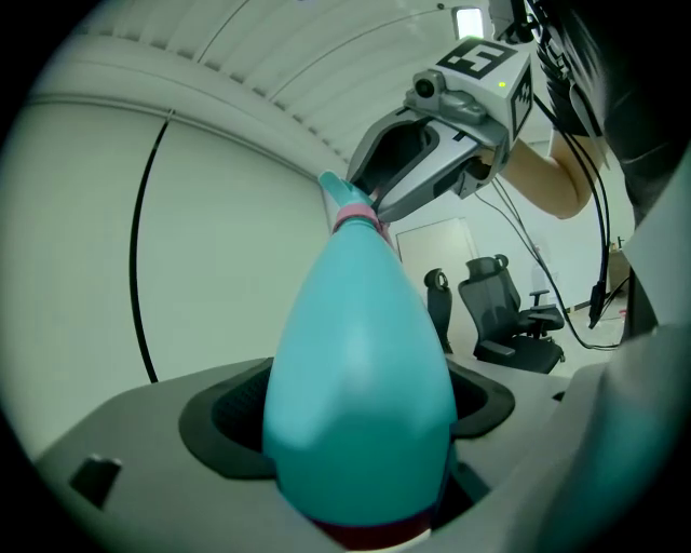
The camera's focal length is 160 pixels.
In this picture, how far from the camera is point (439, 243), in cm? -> Roughly 197.4 cm
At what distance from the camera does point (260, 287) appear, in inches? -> Roughly 42.5 in
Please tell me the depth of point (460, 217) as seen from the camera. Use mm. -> Roughly 1937 mm
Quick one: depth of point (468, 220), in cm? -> Roughly 194.4 cm
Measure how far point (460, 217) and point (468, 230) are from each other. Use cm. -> Roughly 21.1 cm
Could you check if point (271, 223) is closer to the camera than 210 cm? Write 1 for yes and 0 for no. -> 1
